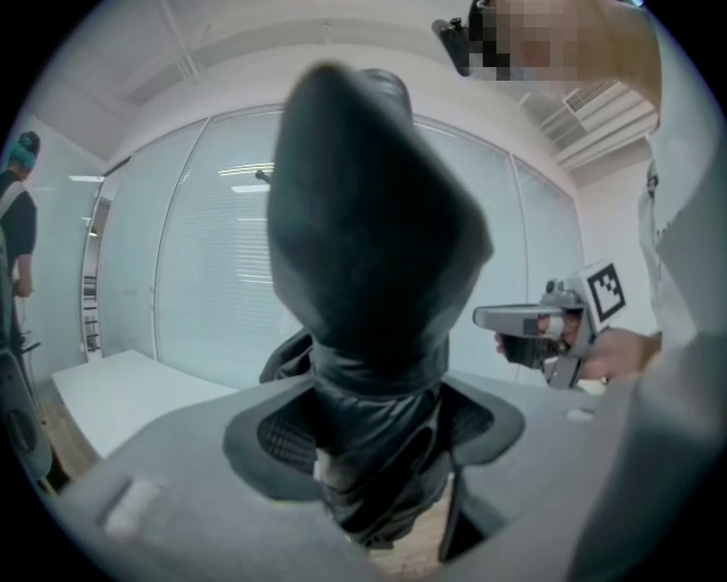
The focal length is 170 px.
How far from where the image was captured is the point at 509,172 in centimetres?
103.4

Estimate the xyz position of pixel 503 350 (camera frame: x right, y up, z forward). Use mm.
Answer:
(215, -94, 216)

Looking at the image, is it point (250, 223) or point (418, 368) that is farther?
point (250, 223)

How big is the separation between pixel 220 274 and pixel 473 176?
1.733m

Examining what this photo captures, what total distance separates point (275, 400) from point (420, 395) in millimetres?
75

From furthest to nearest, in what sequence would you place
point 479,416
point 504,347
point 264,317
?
point 264,317 → point 504,347 → point 479,416

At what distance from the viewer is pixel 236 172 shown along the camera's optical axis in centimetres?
80.0

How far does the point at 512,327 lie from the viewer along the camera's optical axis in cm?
17.2

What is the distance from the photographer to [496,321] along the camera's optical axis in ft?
0.620

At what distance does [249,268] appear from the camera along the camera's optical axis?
794 millimetres

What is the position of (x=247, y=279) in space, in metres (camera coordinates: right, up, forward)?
(-0.621, 0.058, 0.792)

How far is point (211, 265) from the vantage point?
77.5cm

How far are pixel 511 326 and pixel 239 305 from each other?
105.0 centimetres

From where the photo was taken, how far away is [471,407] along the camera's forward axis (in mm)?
67

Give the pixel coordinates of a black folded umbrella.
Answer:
[369, 250]

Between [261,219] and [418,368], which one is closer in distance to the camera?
[418,368]

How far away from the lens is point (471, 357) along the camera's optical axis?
916 millimetres

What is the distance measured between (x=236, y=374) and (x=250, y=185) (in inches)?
43.00
